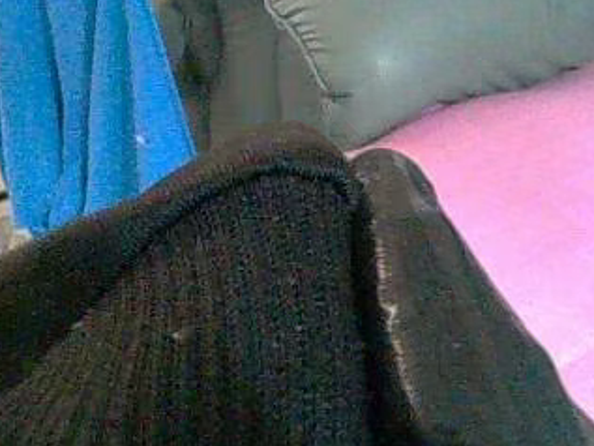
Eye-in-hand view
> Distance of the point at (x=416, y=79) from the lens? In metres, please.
0.699
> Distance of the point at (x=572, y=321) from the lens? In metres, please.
0.584
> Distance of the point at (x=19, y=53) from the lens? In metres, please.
0.717
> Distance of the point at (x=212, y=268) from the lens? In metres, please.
0.067
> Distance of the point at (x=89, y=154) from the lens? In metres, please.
0.764
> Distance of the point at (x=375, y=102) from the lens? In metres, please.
0.687
